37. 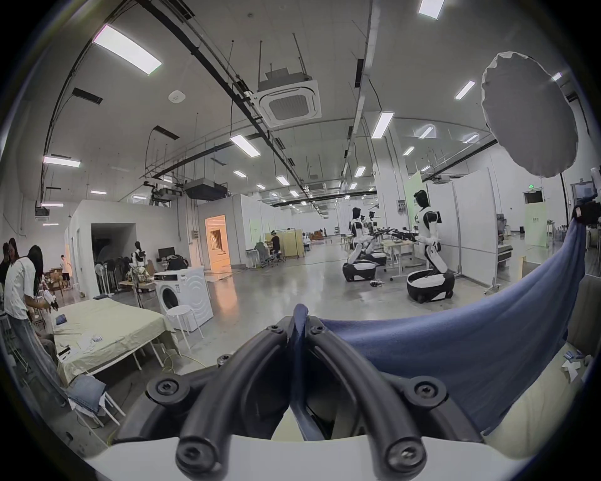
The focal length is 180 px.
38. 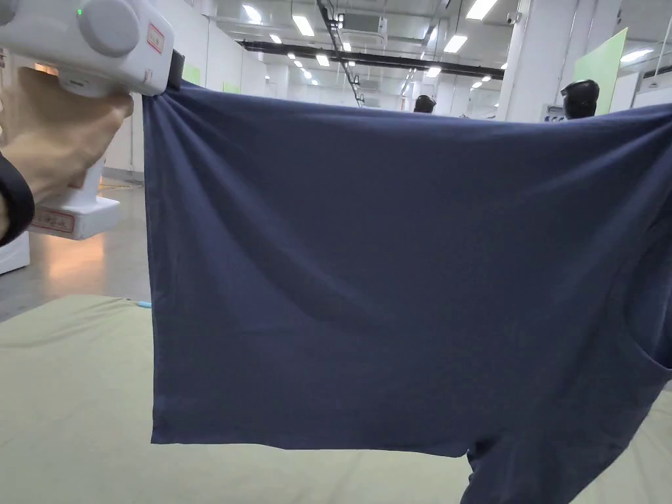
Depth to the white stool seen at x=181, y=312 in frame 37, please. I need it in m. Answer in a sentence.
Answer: Its depth is about 1.63 m.
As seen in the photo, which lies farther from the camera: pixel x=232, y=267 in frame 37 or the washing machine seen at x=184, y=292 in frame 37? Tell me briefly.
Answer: Farther: pixel x=232, y=267 in frame 37
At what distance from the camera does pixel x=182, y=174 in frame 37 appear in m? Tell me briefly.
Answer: Close to 6.08 m.
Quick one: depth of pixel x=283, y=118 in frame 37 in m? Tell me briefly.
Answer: Roughly 2.74 m from the viewpoint.
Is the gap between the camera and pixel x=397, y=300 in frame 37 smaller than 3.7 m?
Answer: Yes
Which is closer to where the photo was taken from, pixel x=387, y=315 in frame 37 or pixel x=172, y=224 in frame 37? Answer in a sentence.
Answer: Pixel x=387, y=315 in frame 37 sits closer.
